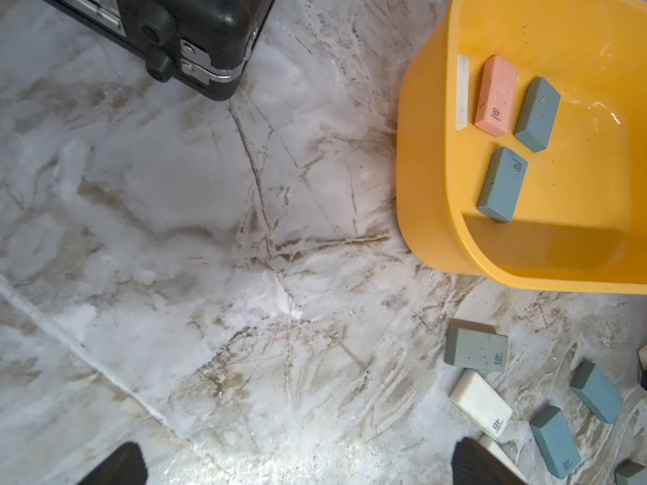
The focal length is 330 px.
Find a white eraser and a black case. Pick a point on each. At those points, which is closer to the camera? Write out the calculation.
White eraser: pixel (473, 394), depth: about 22.2 cm
Black case: pixel (186, 19), depth: about 13.2 cm
Depths: 13.2 < 22.2
Closer: black case
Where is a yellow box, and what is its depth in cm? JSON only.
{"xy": [628, 217], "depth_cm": 26.9}
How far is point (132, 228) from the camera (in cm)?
17.4
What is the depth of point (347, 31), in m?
0.21
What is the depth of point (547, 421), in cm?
24.2
